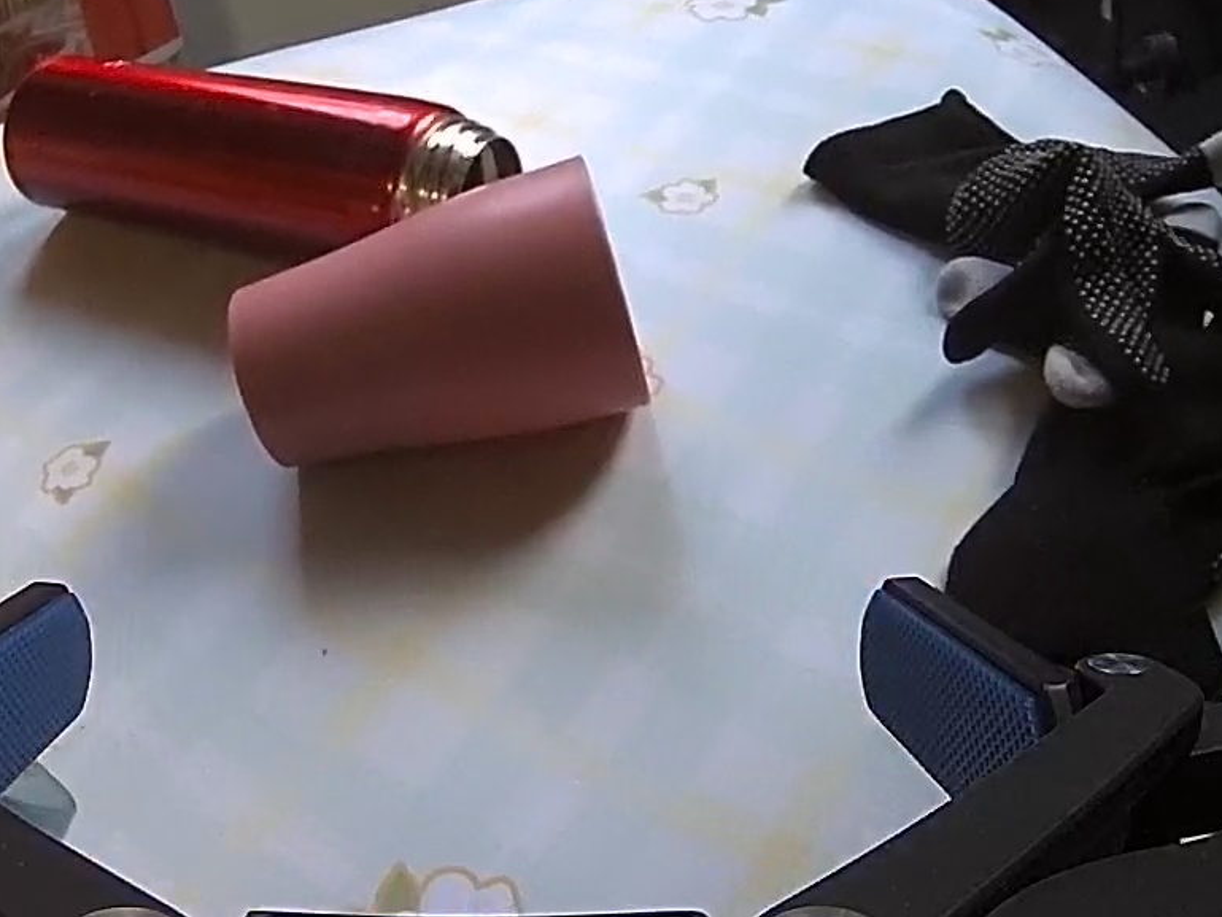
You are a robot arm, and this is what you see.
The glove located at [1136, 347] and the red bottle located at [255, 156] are 30 centimeters apart.
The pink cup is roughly 7 centimeters across.
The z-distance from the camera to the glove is 31 centimeters.
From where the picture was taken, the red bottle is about 41 centimeters away.
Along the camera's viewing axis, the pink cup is 32 centimeters out.
